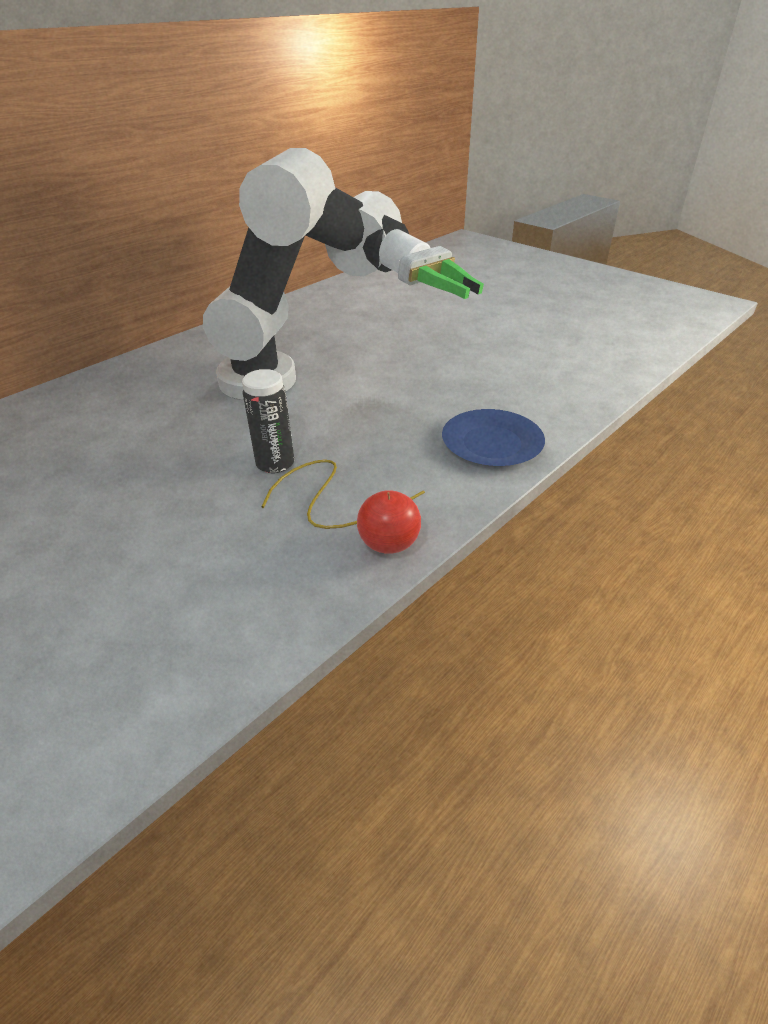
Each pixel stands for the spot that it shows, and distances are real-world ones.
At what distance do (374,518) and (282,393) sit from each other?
0.24 metres

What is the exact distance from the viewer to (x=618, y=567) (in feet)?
5.33

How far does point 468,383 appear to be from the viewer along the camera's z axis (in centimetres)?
114.7

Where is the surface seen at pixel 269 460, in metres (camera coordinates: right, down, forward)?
(-0.172, -0.077, 0.919)

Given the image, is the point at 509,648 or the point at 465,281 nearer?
the point at 465,281

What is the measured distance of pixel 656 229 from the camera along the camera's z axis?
378.6cm

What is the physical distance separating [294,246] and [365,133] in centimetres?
70.1

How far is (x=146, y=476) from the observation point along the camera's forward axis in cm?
94.0

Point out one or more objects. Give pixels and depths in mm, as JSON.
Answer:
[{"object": "jar", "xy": [268, 420], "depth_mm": 874}]

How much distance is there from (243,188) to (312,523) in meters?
0.49

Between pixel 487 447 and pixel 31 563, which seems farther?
pixel 487 447

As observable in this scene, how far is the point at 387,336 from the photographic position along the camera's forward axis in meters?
1.30

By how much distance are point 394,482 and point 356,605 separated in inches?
9.66

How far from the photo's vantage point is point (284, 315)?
110.3 centimetres

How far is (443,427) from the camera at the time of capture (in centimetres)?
100.5

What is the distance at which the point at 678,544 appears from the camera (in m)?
1.69

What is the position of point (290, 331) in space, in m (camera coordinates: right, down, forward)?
(-0.203, -0.391, 1.330)

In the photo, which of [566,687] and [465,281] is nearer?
[465,281]
